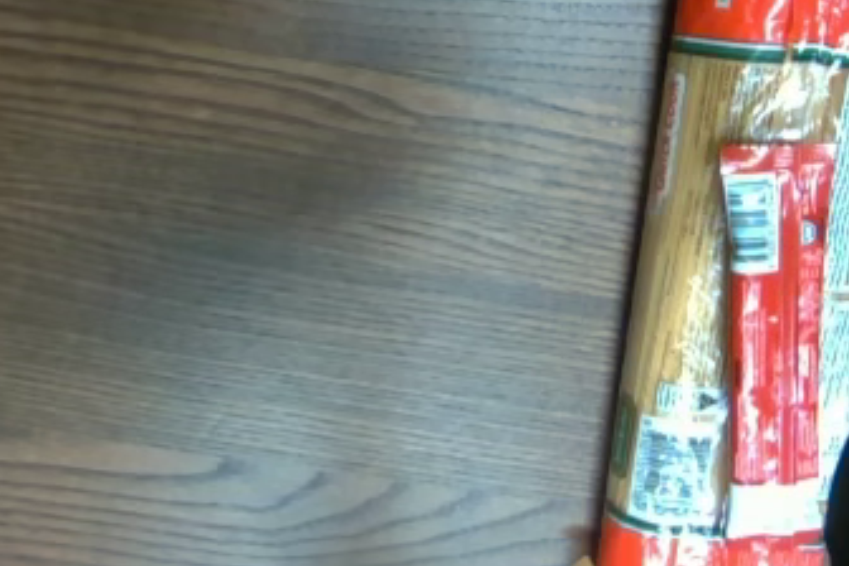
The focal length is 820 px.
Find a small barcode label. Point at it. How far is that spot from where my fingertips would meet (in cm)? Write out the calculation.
Where the fingertips would meet: pixel (375, 477), depth: about 9.5 cm
Small barcode label: pixel (751, 188), depth: about 25.7 cm
Forward = object depth - fingertip depth = 25.7 - 9.5 = 16.2 cm
Right of the fingertips: about 11.7 cm
Down from the fingertips: about -3.3 cm
Straight-line distance = sqrt(forward^2 + right^2 + down^2) = sqrt(16.2^2 + 11.7^2 + (-3.3)^2) = 20.3 cm
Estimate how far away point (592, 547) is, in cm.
34.1
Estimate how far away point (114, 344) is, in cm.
31.5
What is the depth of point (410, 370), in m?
0.319
